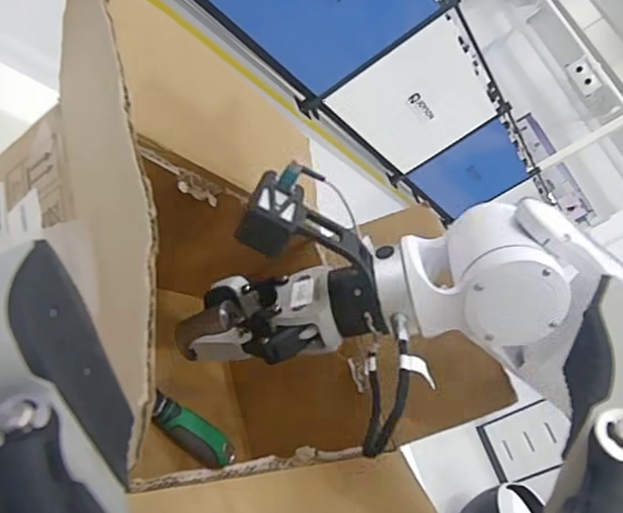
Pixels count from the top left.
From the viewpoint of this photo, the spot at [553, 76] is 20 ft away.
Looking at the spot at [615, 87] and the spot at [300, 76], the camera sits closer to the spot at [300, 76].
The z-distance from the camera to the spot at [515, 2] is 20 ft.
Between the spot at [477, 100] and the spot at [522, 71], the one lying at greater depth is the spot at [522, 71].
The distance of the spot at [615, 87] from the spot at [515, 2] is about 5 ft.
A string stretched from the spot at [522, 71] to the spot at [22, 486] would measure 23 ft.
